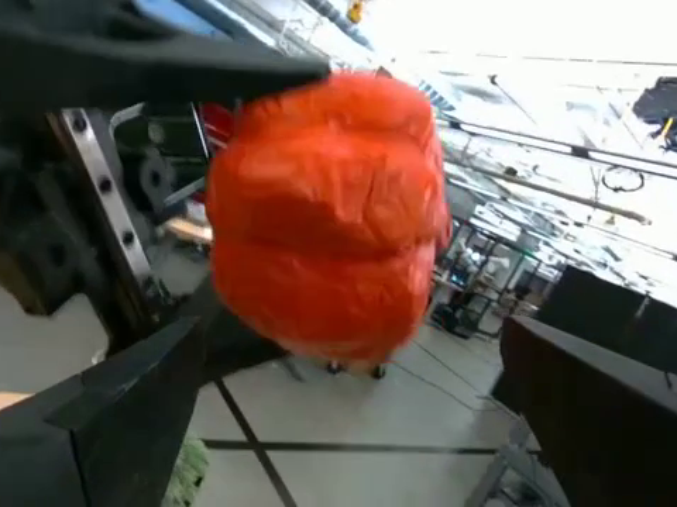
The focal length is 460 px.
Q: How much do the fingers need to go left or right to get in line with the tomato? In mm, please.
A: left: 6 mm
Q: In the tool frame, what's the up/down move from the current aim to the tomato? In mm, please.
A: up: 27 mm
